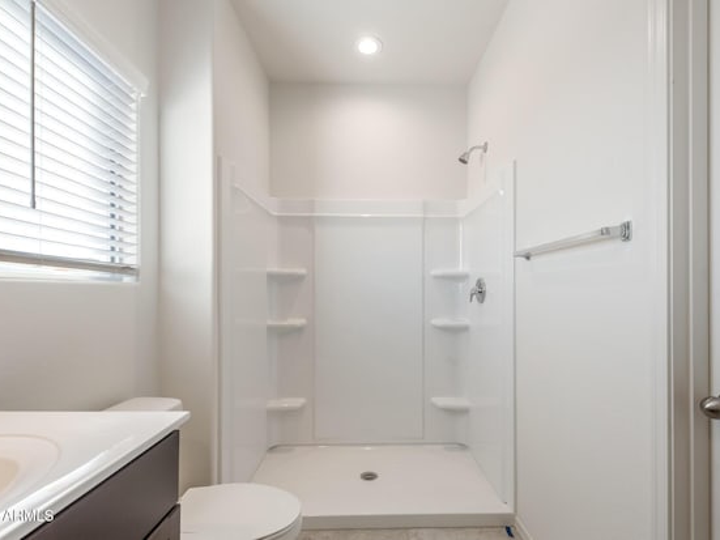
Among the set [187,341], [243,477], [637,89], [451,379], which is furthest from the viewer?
[451,379]

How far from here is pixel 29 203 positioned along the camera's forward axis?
1.14 metres

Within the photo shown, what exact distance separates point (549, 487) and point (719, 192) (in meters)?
1.19

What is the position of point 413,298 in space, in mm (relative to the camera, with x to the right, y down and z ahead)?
(361, 191, 2760)

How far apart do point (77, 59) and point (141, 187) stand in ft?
1.49

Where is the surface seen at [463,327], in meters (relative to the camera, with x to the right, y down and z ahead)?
(0.67, 0.37, 2.65)

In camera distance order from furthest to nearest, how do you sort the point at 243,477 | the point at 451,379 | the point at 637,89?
the point at 451,379
the point at 243,477
the point at 637,89

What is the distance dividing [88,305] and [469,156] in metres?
2.25

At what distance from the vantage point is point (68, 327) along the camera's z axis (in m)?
1.26

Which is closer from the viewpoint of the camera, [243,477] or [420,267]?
[243,477]

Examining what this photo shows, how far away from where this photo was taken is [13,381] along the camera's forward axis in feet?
3.60

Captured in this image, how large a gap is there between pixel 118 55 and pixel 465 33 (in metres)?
1.68

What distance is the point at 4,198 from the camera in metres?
1.07

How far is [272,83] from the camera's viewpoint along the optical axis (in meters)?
2.84

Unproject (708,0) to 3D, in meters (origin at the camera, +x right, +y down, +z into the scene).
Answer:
(0.77, -0.60, 0.89)

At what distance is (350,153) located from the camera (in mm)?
2851

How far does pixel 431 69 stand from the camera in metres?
2.62

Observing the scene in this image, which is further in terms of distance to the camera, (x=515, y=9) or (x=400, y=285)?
(x=400, y=285)

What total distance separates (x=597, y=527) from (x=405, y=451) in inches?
60.3

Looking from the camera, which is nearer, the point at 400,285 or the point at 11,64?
the point at 11,64

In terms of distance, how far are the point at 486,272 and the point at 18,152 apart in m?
1.96

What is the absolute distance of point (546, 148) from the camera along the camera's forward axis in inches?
61.0

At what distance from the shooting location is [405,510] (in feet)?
6.43
